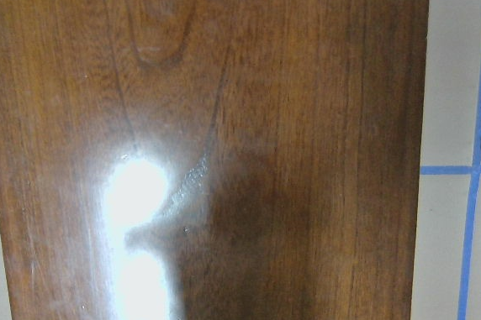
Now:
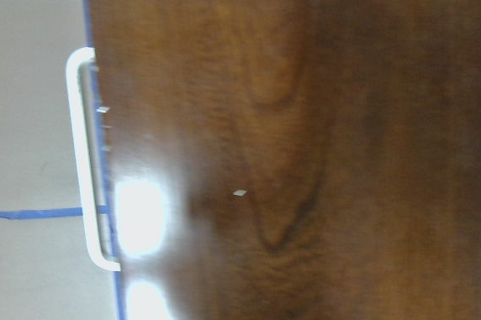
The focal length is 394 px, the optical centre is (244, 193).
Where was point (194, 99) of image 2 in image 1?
[76, 55]
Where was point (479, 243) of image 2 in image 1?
[383, 220]
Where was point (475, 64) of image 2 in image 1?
[381, 24]
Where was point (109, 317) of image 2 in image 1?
hidden
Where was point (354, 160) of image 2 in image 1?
[246, 126]
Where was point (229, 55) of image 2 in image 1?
[113, 8]
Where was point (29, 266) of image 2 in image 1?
out of view
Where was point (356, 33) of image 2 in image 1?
out of view
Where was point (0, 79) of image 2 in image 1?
out of view
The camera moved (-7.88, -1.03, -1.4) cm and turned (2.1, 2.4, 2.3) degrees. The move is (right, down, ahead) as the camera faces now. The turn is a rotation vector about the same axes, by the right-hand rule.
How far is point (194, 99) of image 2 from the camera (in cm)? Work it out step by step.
In image 1: (76, 55)
Lens distortion: small
Corrected for the turn = (76, 55) rotated by (-2.1, -2.4, -2.3) degrees = (53, 76)
Disparity in x = 53 − 194 = -141 px
Pixels from centre = 53 − 244 = -191 px
Depth = (focal length × move right − pixels from centre × move ahead) / disparity = (394 × (-7.88) − (-191) × (-1.4)) / (-141) = (-3104.72 − 267.4) / (-141) = -3372.12 / (-141) = 23.9 cm
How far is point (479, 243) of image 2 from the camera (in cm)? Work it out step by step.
In image 1: (383, 220)
Lens distortion: small
Corrected for the turn = (383, 220) rotated by (-2.1, -2.4, -2.3) degrees = (366, 229)
Disparity in x = 366 − 479 = -113 px
Pixels from centre = 366 − 244 = 122 px
Depth = (focal length × move right − pixels from centre × move ahead) / disparity = (394 × (-7.88) − 122 × (-1.4)) / (-113) = (-3104.72 − (-170.8)) / (-113) = -2933.92 / (-113) = 26.0 cm
